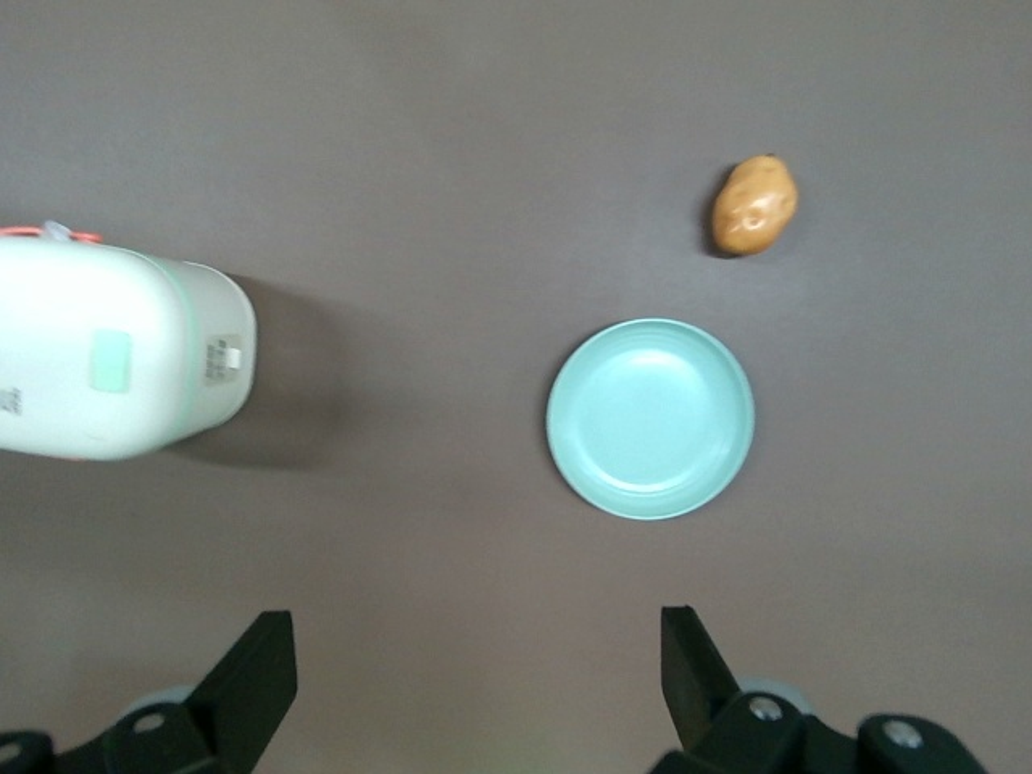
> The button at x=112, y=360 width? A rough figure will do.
0.03 meters
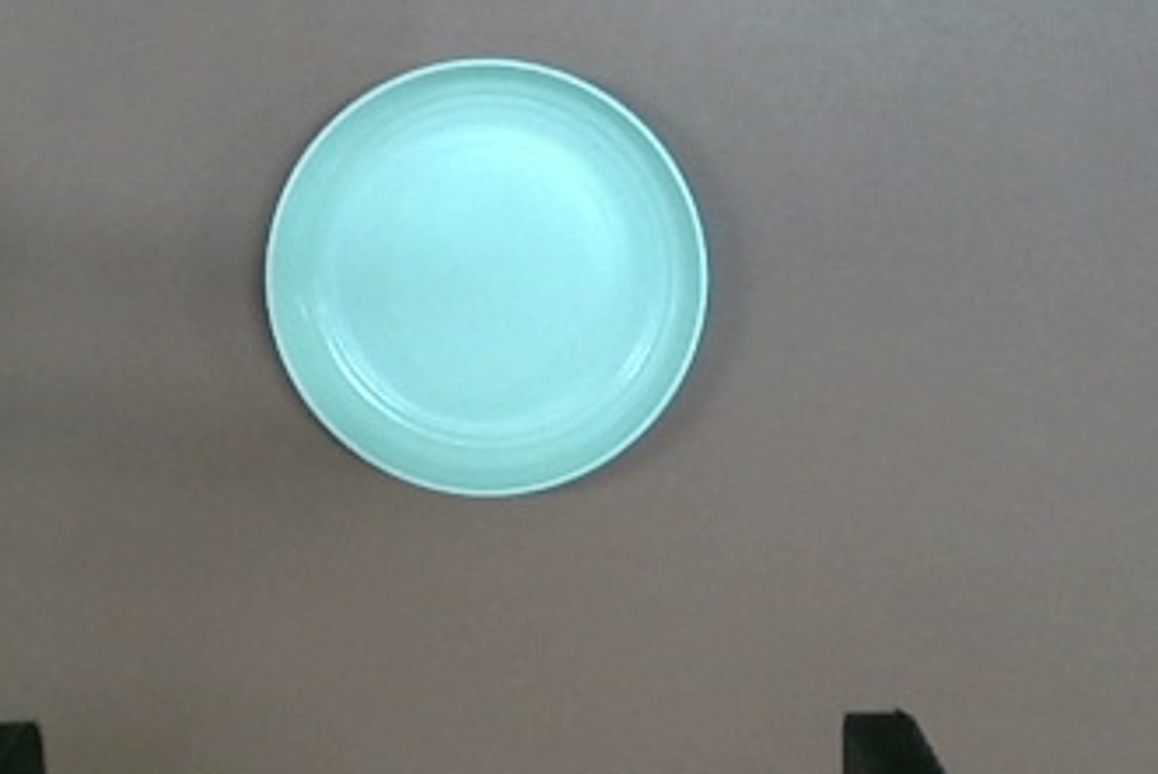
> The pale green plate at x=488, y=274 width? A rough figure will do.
0.20 meters
